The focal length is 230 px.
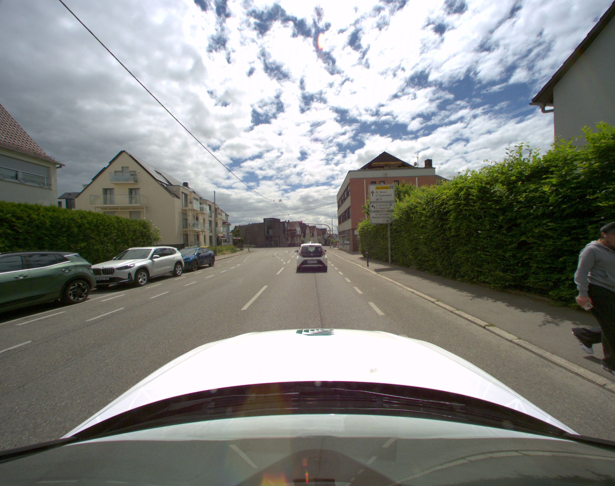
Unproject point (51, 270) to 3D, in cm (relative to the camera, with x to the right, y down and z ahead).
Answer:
(-717, 79, 633)

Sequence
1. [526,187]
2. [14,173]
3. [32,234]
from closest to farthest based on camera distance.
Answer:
[526,187], [32,234], [14,173]

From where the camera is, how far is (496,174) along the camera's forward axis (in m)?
6.07

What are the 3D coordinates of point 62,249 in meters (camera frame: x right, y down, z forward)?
(-10.94, 0.35, 10.08)

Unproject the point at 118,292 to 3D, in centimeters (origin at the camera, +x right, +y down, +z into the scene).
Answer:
(-730, 187, 867)

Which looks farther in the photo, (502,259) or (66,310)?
(66,310)

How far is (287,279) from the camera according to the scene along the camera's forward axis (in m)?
9.45

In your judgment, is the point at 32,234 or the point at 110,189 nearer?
the point at 32,234

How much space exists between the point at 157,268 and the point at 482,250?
12.6 meters

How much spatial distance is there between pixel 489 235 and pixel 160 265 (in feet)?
41.7

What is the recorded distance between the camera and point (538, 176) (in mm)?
4976

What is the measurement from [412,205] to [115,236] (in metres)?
15.8

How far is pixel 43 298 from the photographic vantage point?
20.1 ft

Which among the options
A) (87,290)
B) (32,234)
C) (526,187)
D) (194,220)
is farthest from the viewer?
(194,220)

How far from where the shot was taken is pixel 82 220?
36.4 feet

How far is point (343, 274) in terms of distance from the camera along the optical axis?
10521mm

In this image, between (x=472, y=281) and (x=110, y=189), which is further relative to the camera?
(x=110, y=189)

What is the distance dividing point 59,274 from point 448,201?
1180 centimetres

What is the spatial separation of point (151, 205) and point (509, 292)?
109 feet

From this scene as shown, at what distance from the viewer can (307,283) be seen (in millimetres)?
8408

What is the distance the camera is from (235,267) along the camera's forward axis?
50.3 feet

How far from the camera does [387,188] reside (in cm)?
1328

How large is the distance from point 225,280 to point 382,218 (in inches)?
356
